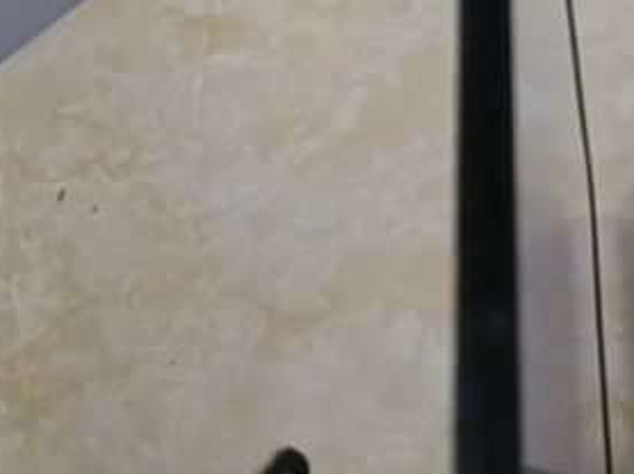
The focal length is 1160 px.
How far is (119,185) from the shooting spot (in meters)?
0.592

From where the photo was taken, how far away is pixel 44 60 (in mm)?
672

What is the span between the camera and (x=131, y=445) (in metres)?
0.508

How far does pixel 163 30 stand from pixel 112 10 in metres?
0.048

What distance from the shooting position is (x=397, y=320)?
48.0 cm

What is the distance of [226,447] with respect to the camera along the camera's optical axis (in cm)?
48.6

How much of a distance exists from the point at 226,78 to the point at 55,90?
11.6 cm

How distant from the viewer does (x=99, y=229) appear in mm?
583

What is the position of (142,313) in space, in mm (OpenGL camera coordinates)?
(-81, -35, -542)

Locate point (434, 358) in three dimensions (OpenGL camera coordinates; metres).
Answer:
(0.047, -0.049, -0.463)

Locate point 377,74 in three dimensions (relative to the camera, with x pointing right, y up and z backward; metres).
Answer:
(0.028, 0.078, -0.553)

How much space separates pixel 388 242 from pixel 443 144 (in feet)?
0.170

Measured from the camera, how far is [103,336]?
1.791ft

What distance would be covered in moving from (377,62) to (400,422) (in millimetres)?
187

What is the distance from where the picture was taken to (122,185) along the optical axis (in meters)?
0.591

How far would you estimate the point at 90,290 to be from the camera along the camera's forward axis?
1.852 ft

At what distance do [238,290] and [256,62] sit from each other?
5.20 inches
